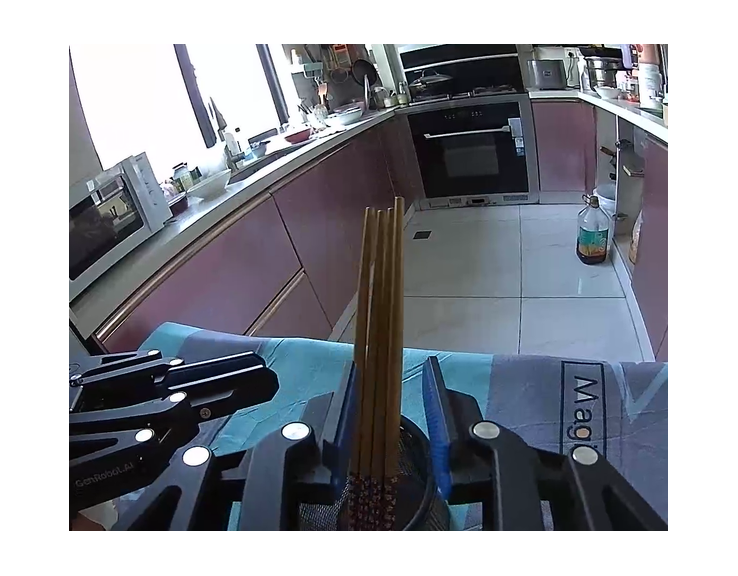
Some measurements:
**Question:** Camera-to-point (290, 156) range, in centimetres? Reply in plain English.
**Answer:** Looks like 122.0 cm.

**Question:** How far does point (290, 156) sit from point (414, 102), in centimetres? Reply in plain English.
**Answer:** About 131.4 cm, straight-line.

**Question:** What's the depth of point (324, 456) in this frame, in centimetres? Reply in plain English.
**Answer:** 7.3 cm.

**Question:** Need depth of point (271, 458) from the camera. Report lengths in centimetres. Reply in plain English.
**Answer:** About 6.8 cm.

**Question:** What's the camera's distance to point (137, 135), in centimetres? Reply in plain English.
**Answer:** 114.3 cm, roughly.

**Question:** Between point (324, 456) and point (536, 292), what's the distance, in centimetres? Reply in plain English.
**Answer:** Estimated: 149.6 cm.

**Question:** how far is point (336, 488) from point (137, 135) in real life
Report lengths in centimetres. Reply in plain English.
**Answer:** Just about 170.6 cm.

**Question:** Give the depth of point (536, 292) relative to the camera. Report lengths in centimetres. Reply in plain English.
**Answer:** Close to 135.6 cm.

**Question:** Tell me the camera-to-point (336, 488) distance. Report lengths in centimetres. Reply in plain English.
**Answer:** The depth is 6.6 cm.

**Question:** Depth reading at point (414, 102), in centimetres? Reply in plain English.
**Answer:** About 206.0 cm from the camera.

